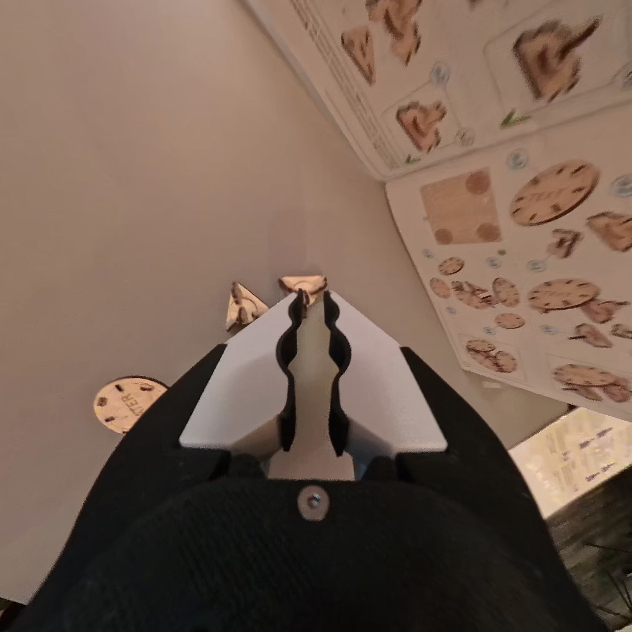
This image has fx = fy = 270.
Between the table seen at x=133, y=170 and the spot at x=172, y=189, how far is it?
1.9 centimetres

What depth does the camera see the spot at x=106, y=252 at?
15.5 centimetres

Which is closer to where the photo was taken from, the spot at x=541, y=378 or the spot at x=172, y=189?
the spot at x=172, y=189

